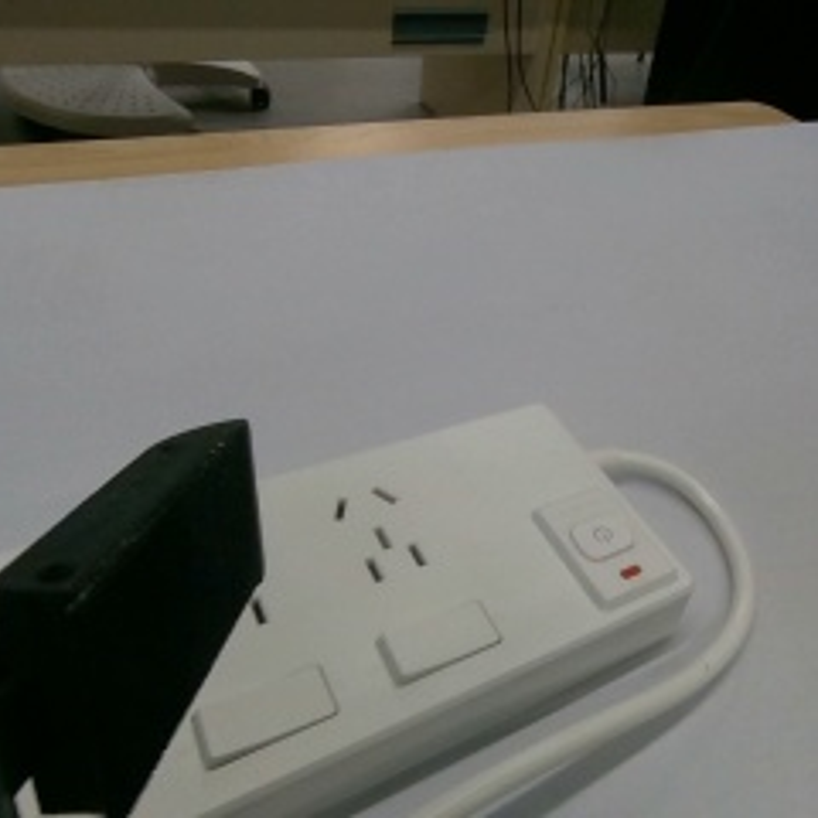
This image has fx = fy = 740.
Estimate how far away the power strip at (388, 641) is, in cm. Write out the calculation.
True span ≈ 8.7 cm
Edges: (310, 470), (439, 752)
Span in pixels = √((439 − 310)² + (752 − 470)²) = 310 px
Distance = focal length × true span ÷ span in pixels = 740 × 8.7 ÷ 310 = 20.8 cm
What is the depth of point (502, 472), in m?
0.234
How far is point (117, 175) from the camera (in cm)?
41.4
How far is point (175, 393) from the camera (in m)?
0.274
